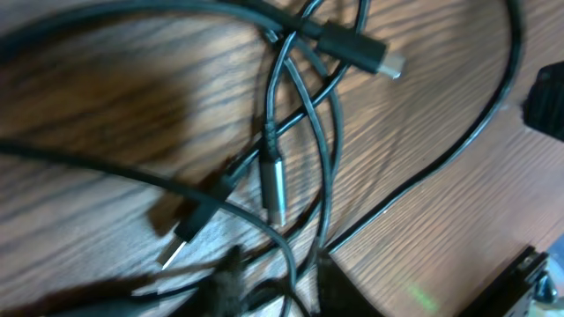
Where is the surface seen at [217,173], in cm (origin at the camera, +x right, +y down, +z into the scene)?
(-2.7, 0.6, 12.0)

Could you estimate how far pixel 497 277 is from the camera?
0.343 meters

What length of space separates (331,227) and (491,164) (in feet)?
0.536

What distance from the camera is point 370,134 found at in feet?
0.508

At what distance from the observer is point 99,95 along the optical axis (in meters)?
0.091

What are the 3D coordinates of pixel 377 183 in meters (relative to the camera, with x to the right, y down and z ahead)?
(0.057, 0.015, 0.173)

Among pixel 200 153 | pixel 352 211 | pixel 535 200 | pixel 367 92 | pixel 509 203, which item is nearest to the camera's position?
pixel 200 153

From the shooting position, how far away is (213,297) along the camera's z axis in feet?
0.197

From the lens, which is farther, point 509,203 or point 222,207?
point 509,203

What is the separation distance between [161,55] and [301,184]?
0.084 metres

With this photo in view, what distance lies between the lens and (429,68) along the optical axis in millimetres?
159

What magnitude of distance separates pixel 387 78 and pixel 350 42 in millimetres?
52

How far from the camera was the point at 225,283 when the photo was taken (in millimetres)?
67

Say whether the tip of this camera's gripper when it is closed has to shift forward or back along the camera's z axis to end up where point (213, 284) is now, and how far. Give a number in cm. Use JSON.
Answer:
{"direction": "back", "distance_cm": 3.0}

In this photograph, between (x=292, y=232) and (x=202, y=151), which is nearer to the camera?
(x=202, y=151)

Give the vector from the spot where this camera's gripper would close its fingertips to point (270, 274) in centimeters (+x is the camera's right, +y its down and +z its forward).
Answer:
(-0.6, 3.0, 6.1)

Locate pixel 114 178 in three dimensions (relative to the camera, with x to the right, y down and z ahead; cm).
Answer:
(-6.0, 0.7, 10.1)

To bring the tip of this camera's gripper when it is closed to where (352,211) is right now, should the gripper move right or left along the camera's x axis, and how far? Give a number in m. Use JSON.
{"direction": "right", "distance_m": 0.042}

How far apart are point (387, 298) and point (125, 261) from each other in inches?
7.93

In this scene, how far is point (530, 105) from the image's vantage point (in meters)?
0.115

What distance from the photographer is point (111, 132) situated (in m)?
0.096

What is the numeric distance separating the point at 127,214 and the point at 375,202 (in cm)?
13.7

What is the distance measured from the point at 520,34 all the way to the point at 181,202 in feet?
0.775

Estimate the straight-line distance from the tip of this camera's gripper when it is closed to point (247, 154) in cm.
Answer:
4.7

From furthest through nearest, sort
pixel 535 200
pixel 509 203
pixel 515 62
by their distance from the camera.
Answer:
1. pixel 535 200
2. pixel 509 203
3. pixel 515 62

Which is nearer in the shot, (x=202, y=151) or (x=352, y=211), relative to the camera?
(x=202, y=151)

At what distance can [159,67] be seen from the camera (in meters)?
0.096
